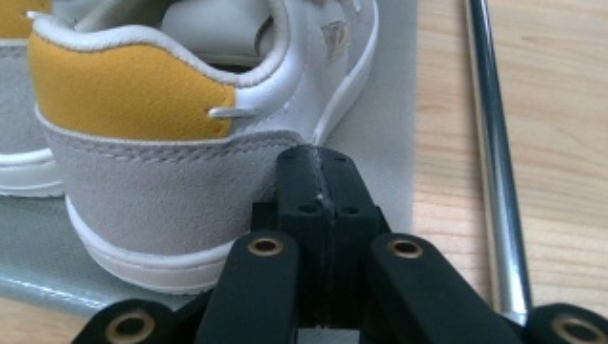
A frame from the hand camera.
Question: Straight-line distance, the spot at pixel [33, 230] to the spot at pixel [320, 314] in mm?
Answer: About 90mm.

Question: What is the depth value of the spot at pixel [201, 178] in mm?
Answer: About 92mm.

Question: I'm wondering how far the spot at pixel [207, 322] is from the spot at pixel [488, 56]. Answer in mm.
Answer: About 169mm.

